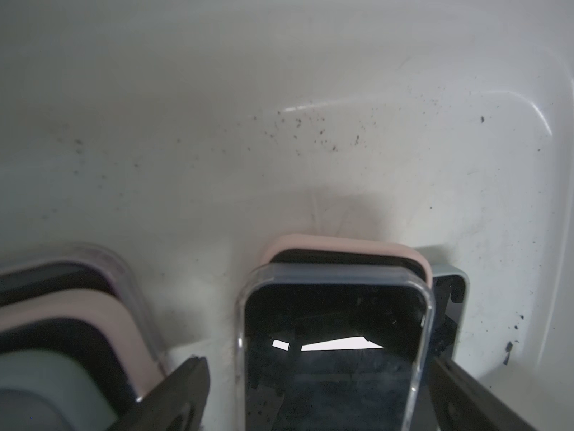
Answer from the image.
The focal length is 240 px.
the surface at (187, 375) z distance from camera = 8.1 centimeters.
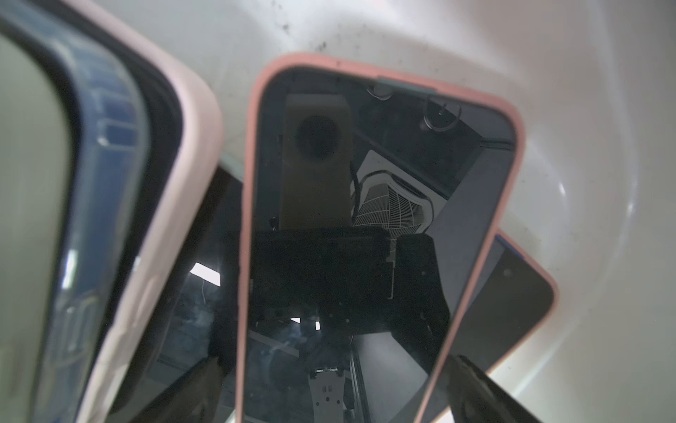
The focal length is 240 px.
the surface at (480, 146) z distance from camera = 8.0 centimeters.
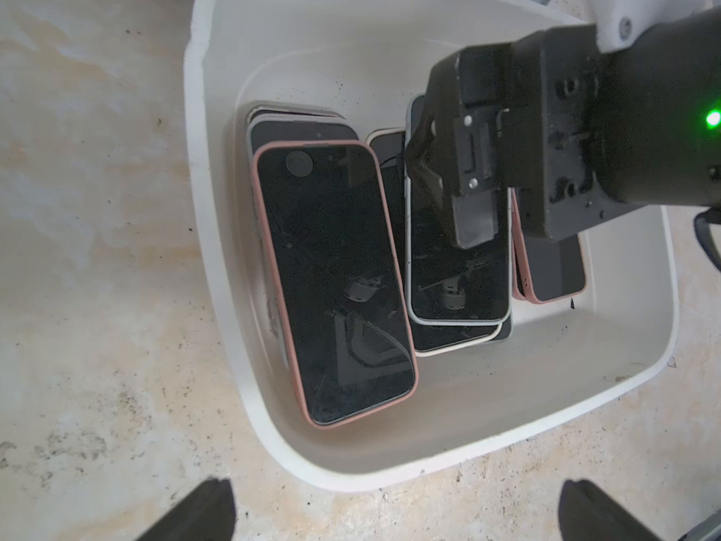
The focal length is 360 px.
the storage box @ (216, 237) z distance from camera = 16.2 centimeters.
